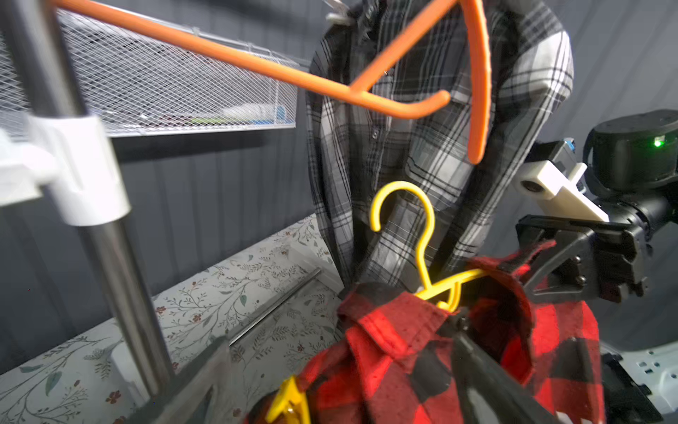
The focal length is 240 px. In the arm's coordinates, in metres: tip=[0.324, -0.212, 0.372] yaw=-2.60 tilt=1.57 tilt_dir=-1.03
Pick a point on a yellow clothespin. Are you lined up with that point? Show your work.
Yellow clothespin: pixel (290, 404)
Going straight down, the gripper lands: below the image
Error right in the image ≈ -0.018 m
Error up in the image ≈ 0.024 m
Image right, in the arm's axes = (cos(yaw), sin(yaw)) = (cos(-2.60), sin(-2.60)) = (-0.857, -0.516)
Image up, in the arm's axes = (-sin(yaw), cos(yaw)) = (0.516, -0.857)
Move = error right × image right + error up × image up = -0.018 × (-0.857, -0.516) + 0.024 × (0.516, -0.857) = (0.028, -0.011) m
New position = tip + move = (0.324, -0.212) + (0.028, -0.011) = (0.352, -0.223) m
Length of the move = √(0.028² + (-0.011)²) = 0.030 m
Lined up (within 0.02 m)? 0.030 ≥ 0.02, so no
